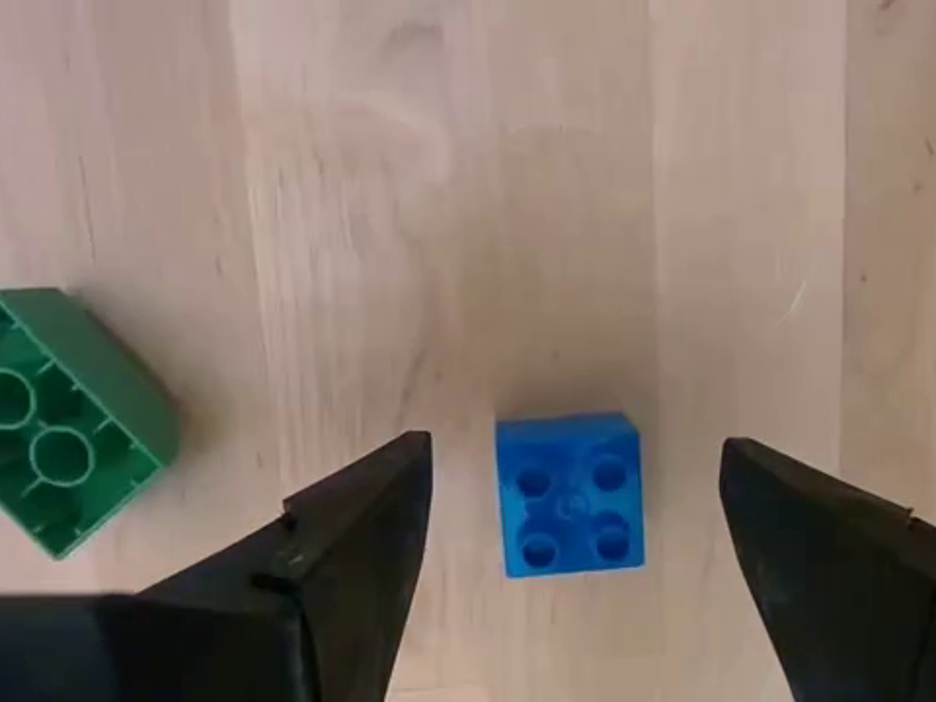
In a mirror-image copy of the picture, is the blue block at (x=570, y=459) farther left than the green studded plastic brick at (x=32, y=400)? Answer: yes
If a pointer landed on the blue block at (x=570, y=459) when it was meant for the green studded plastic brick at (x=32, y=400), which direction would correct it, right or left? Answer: left
